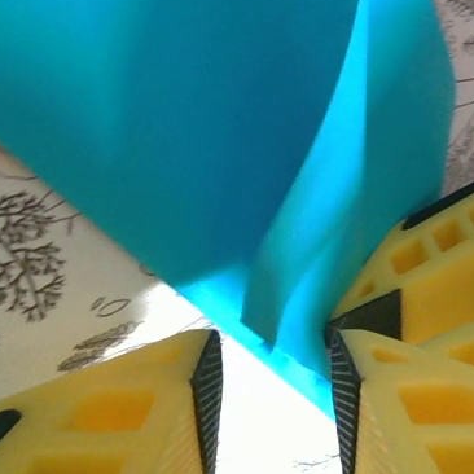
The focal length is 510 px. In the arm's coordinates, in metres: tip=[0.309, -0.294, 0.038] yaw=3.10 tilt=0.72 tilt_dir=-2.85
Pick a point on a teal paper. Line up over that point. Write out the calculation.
Teal paper: at (201, 43)
Spot straight below the gripper: (213, 308)
Error right in the image ≈ -0.001 m
Error up in the image ≈ 0.056 m
Image right, in the arm's axes = (cos(yaw), sin(yaw)) = (cos(3.10), sin(3.10)) = (-0.999, 0.042)
Image up, in the arm's axes = (-sin(yaw), cos(yaw)) = (-0.042, -0.999)
Move = error right × image right + error up × image up = -0.001 × (-0.999, 0.042) + 0.056 × (-0.042, -0.999) = (-0.001, -0.056) m
New position = tip + move = (0.309, -0.294) + (-0.001, -0.056) = (0.308, -0.350) m
Distance to move = √((-0.001)² + (-0.056)²) = 0.056 m
Lined up before moving (within 0.02 m)? 0.056 ≥ 0.02, so no
